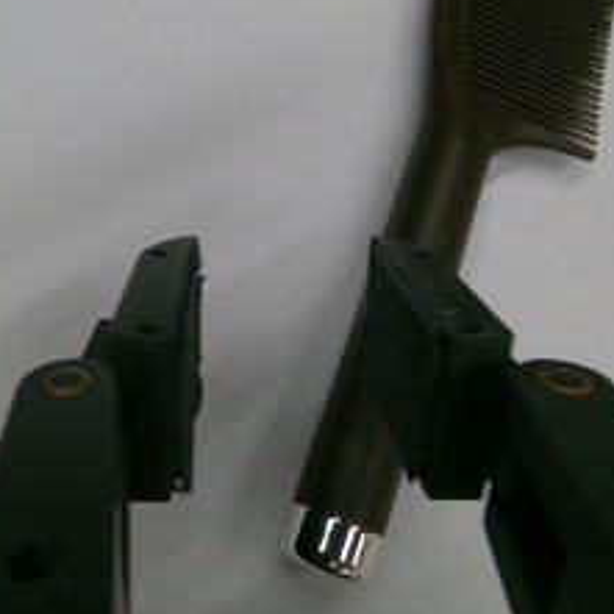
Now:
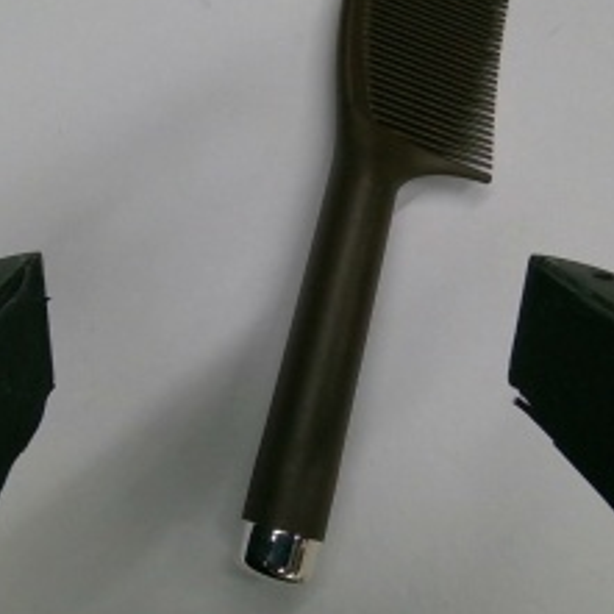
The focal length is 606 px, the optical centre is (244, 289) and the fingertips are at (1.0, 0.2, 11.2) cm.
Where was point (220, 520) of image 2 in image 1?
[267, 502]
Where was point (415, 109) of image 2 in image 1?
[515, 74]
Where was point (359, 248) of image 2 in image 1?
[447, 213]
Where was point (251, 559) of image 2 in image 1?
[301, 548]
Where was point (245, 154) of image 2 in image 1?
[323, 108]
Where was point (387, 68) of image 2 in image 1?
[487, 26]
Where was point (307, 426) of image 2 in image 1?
[374, 406]
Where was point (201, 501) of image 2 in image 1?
[247, 479]
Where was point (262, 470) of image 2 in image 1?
[319, 451]
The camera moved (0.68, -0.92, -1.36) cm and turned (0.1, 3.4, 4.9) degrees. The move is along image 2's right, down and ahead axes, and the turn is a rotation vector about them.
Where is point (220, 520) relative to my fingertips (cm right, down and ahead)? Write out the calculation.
In image 1: (267, 502)
Lens distortion: small
With the camera's turn undone = (267, 502) rotated by (-0.1, -3.4, -4.9) degrees = (249, 502)
Disparity in x = 249 − 220 = 29 px
Pixels from centre = 249 − 244 = 5 px
Depth = (focal length × move right − pixels from centre × move ahead) ÷ disparity = (606 × 0.68 − 5 × (-1.36)) ÷ 29 = (412.08 − (-6.8)) ÷ 29 = 418.88 ÷ 29 = 14.4 cm
Right of the camera = (x − centre x) × depth ÷ focal length = (220 − 244) × 14.4 ÷ 606 = -0.6 cm
Down from the camera = (y − centre y) × depth ÷ focal length = (520 − 289) × 14.4 ÷ 606 = 5.5 cm
From the fingertips = (right, down, depth) − fingertips = (-0.6, 5.5, 14.4) − (1.0, 0.2, 11.2) = (-1.6, 5.3, 3.2) cm
Between the fingers? no
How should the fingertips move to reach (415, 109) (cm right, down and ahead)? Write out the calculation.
In image 1: (515, 74)
Lens distortion: small
With the camera's turn undone = (515, 74) rotated by (-0.1, -3.4, -4.9) degrees = (454, 60)
Disparity in y = 60 − 109 = -49 px
Pixels from centre = 60 − 289 = -229 px
Depth = (focal length × move down − pixels from centre × move ahead) ÷ disparity = (606 × (-0.92) − (-229) × (-1.36)) ÷ (-49) = (-557.52 − 311.44) ÷ (-49) = -868.96 ÷ (-49) = 17.7 cm
Right of the camera = (x − centre x) × depth ÷ focal length = (415 − 244) × 17.7 ÷ 606 = 5.0 cm
Down from the camera = (y − centre y) × depth ÷ focal length = (109 − 289) × 17.7 ÷ 606 = -5.3 cm
From the fingertips = (right, down, depth) − fingertips = (5.0, -5.3, 17.7) − (1.0, 0.2, 11.2) = (4.0, -5.5, 6.5) cm
Between the fingers? no
